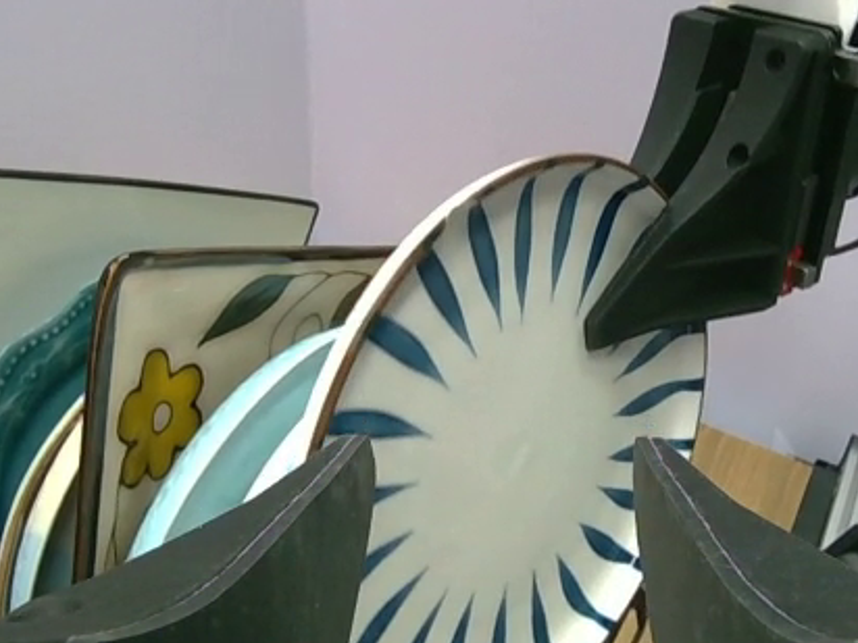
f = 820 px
Judging by the photo, are the gripper fingertips left of the pale blue round plate located at (211, 477) or right of it? -> Right.
In this wrist camera shot, should the flower-print square plate located at (188, 321) be moved to the right or to the left to line up with the gripper? -> Right.
Should the pale blue round plate located at (211, 477) go down or up in the frame in order to reach the flower-print square plate located at (188, 321)? -> Up.
